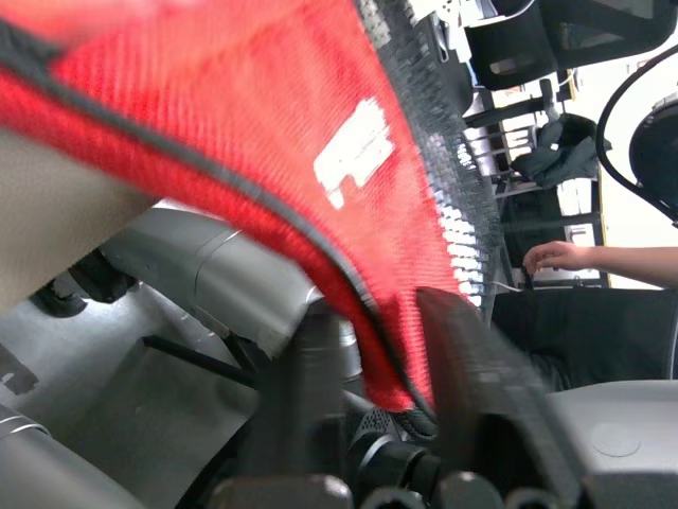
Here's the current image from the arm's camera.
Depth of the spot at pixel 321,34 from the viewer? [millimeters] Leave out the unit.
116
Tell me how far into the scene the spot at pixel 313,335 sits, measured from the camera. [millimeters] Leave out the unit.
76
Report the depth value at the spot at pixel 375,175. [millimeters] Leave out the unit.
130
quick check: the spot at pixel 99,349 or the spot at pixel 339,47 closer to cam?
spot at pixel 339,47
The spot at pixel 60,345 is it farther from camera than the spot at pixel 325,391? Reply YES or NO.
YES.
